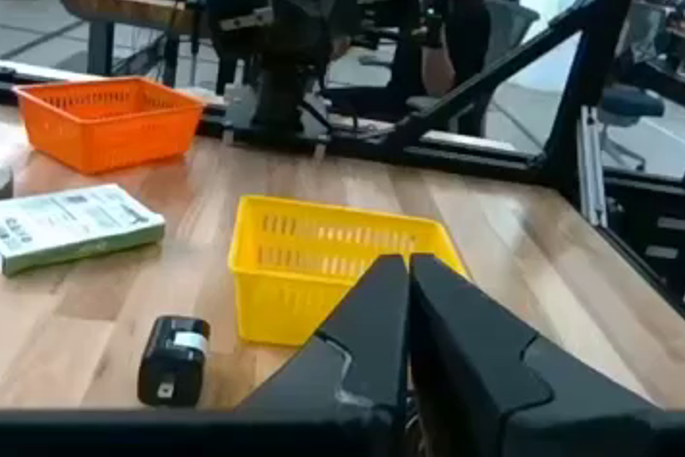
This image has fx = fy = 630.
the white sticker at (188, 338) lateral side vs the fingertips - Left
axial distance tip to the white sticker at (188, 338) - 19.4 centimetres
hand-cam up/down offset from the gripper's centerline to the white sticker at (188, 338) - 14.3 centimetres down
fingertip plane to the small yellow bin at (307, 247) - 34.3 centimetres
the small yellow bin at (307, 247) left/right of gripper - Left
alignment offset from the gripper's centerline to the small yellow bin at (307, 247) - 5.3 centimetres left, then 16.1 centimetres down
